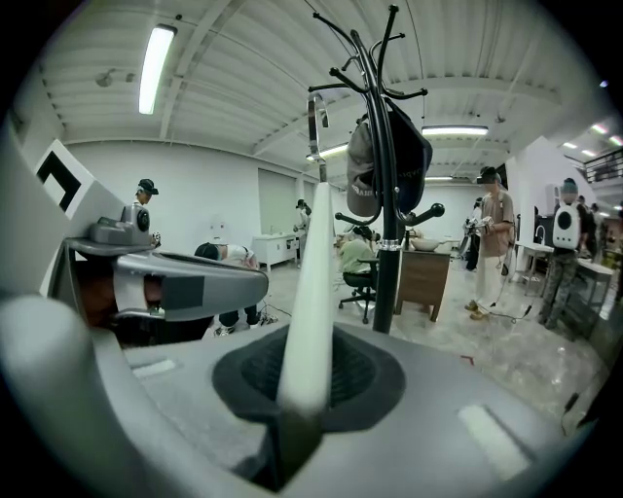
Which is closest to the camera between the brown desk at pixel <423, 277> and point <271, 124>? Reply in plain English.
I'd say the brown desk at pixel <423, 277>.

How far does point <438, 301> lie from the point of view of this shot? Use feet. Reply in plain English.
3.9 feet, roughly.

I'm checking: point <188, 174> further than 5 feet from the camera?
Yes.

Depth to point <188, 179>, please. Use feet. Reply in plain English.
It's 7.0 feet away.

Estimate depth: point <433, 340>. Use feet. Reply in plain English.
Roughly 3.3 feet.

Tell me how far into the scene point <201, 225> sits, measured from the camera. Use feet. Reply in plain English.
The depth is 7.9 feet.

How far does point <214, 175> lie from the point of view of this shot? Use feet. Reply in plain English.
Its depth is about 8.3 feet.

